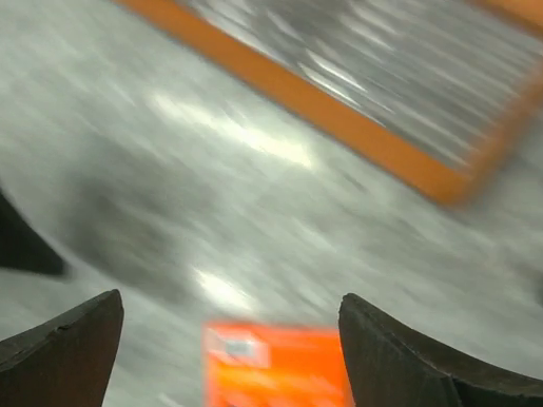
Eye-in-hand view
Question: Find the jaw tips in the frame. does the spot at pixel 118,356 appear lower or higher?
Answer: lower

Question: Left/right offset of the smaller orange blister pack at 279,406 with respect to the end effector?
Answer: right 0.03 m

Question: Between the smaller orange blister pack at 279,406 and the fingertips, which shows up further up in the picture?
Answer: the fingertips

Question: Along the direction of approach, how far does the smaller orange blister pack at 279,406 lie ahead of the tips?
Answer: about 0.02 m

